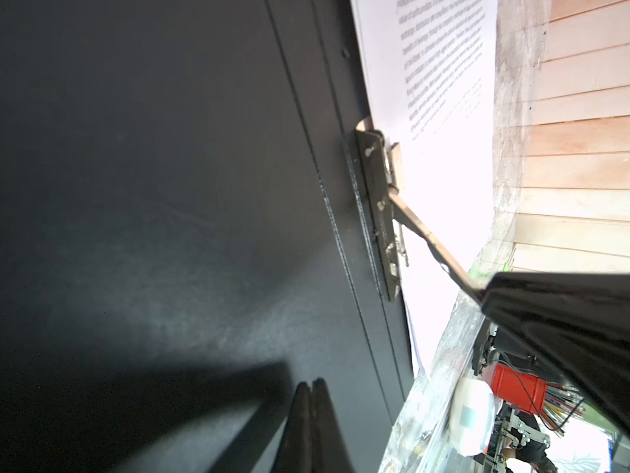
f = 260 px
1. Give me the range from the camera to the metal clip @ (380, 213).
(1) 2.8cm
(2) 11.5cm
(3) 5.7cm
2
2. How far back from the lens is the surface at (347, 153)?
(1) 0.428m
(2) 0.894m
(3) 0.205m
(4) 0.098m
4
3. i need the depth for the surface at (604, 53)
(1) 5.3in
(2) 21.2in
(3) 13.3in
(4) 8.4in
2
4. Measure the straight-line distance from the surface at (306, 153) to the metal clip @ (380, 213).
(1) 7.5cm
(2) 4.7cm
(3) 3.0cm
2
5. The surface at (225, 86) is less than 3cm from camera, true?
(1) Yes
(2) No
2
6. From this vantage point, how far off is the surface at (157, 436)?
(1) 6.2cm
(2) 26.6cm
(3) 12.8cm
1
